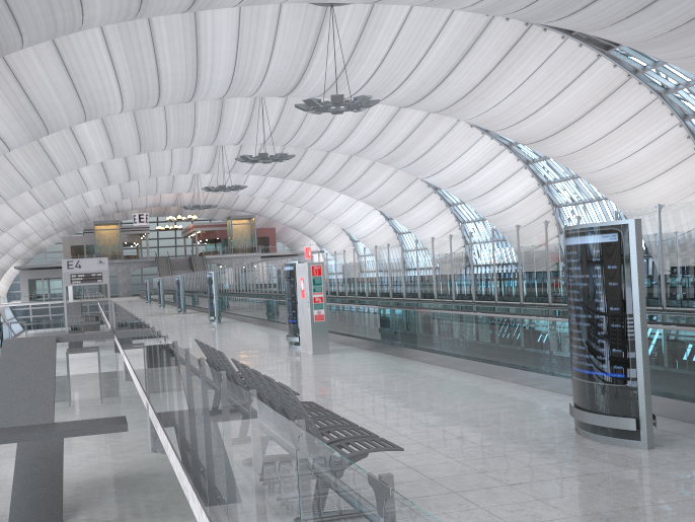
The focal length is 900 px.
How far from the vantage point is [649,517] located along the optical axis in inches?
213

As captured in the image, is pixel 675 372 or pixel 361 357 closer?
pixel 675 372

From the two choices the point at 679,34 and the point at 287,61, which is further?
the point at 287,61

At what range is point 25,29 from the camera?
2882 centimetres

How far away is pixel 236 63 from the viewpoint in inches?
1797

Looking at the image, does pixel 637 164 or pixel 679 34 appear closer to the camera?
pixel 679 34

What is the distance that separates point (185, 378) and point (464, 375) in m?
6.68

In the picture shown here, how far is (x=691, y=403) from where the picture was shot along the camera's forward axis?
830cm

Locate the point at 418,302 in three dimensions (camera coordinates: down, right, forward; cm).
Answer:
(88, 151, 1892)

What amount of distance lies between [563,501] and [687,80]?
1790 inches

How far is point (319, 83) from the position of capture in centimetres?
4959

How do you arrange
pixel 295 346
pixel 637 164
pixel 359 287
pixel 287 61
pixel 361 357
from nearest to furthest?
pixel 361 357 < pixel 295 346 < pixel 359 287 < pixel 287 61 < pixel 637 164

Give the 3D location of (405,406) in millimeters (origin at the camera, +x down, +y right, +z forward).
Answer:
(1677, 670, 10296)

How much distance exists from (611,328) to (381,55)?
135 ft

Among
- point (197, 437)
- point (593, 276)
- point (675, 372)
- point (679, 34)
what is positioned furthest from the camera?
point (679, 34)

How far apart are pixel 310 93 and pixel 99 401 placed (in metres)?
21.3

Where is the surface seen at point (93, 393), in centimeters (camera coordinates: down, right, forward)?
(817, -1561, 5516)

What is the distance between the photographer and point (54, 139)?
5951 centimetres

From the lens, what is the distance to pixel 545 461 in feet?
23.2

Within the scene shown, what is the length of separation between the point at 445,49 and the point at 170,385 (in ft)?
134

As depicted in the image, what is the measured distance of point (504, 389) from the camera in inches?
442

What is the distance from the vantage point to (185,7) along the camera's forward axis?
1275 inches

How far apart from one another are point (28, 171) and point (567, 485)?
60.2 m
